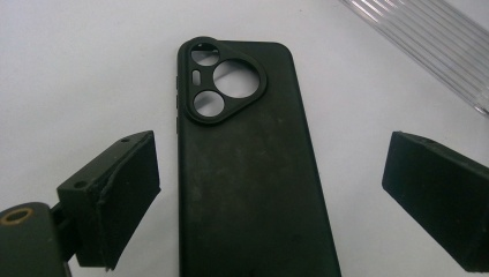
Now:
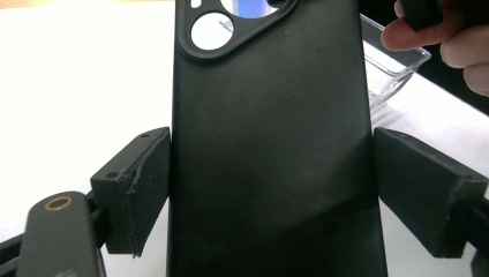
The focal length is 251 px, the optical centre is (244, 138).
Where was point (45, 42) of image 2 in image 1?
[21, 30]
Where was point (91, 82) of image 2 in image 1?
[117, 103]
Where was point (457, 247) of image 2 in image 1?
on the gripper
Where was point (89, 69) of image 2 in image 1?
[106, 77]
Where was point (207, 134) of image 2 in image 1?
moved
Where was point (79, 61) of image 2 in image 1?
[85, 63]
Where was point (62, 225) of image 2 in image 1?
on the gripper
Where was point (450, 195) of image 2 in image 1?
on the gripper
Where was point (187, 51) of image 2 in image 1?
moved
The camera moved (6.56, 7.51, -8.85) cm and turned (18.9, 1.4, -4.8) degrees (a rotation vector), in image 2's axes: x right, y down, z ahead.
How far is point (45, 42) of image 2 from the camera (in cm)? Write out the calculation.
Same point in image 1: (21, 30)
Lens distortion: small
With the camera's turn undone = (21, 30) rotated by (-18.9, -1.4, 4.8) degrees = (37, 101)
Disparity in y = 101 − 42 = 59 px
Pixels from centre = 101 − 138 = -37 px
Depth = (focal length × move down − pixels from centre × move ahead) ÷ disparity = (251 × 7.51 − (-37) × (-8.85)) ÷ 59 = (1885.01 − 327.45) ÷ 59 = 1557.56 ÷ 59 = 26.4 cm
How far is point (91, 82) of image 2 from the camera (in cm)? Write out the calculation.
Same point in image 1: (117, 103)
Lens distortion: small
With the camera's turn undone = (117, 103) rotated by (-18.9, -1.4, 4.8) degrees = (109, 176)
Disparity in y = 176 − 82 = 94 px
Pixels from centre = 176 − 138 = 38 px
Depth = (focal length × move down − pixels from centre × move ahead) ÷ disparity = (251 × 7.51 − 38 × (-8.85)) ÷ 94 = (1885.01 − (-336.3)) ÷ 94 = 2221.31 ÷ 94 = 23.6 cm
